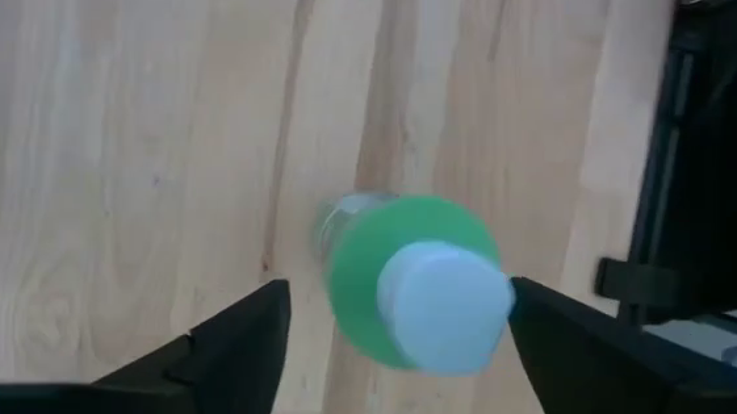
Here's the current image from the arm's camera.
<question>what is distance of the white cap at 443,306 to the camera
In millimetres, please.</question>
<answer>89</answer>
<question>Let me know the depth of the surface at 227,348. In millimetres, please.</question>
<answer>69</answer>
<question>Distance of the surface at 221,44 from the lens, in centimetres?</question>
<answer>23.4</answer>
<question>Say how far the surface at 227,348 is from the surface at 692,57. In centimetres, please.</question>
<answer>33.3</answer>
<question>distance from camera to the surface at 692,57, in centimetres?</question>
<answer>27.8</answer>
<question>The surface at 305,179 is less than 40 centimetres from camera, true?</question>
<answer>yes</answer>
